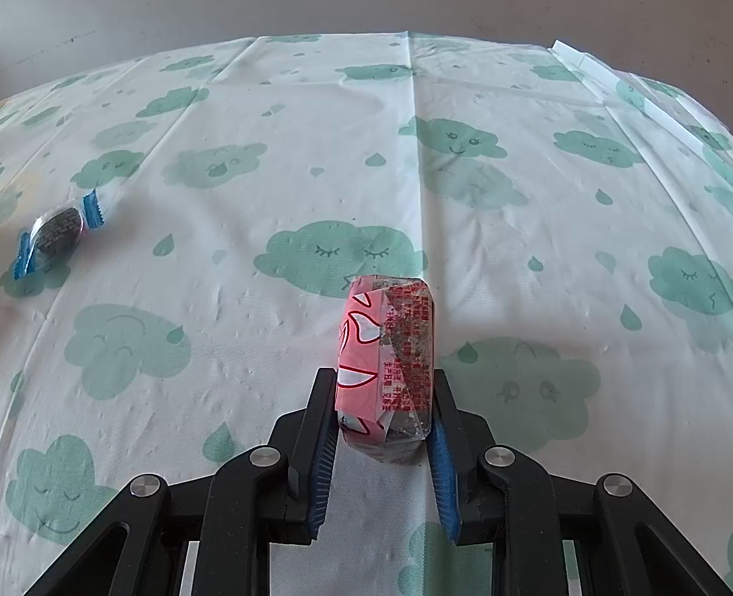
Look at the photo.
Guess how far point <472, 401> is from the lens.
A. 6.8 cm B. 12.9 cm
B
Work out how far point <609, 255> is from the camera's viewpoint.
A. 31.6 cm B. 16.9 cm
B
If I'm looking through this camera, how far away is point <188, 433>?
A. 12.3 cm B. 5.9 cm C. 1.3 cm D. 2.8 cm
A
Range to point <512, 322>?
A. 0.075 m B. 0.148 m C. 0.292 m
B
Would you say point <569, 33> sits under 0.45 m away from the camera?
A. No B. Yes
A
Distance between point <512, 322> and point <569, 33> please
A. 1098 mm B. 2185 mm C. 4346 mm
A
